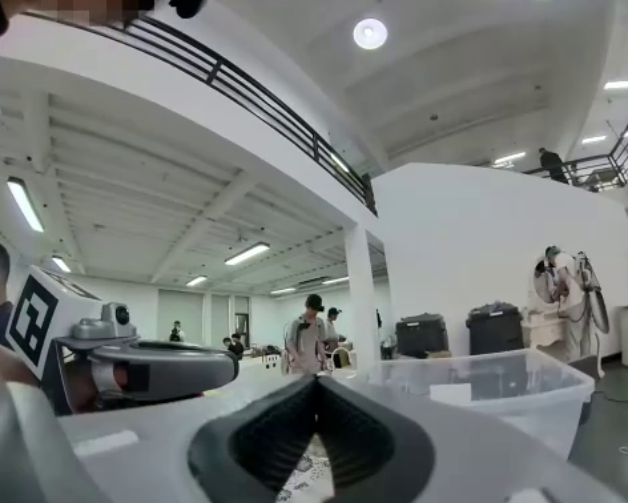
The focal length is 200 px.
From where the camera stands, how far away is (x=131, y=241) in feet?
8.84

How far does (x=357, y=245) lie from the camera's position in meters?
2.60

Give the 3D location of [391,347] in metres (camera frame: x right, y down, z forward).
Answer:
(1.440, 1.746, 3.270)

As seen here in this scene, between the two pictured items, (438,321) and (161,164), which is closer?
(161,164)

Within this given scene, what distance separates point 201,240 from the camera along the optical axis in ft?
10.33

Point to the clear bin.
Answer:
[483, 382]

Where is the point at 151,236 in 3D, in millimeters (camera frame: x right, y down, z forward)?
(-2566, -308, 2694)

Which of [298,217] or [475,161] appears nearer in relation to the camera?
[298,217]

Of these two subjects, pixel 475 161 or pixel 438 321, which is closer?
pixel 438 321

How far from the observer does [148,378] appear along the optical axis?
9.0 cm

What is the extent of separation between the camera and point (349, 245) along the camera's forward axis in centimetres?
266.5

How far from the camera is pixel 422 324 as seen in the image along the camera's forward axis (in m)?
1.97

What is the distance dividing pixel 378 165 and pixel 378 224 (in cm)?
281.4

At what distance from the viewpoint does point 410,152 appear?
5.89m

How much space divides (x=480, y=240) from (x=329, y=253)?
2823mm

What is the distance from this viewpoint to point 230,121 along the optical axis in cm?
138.3

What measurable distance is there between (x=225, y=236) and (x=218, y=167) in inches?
60.57

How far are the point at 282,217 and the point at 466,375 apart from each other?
8.963ft
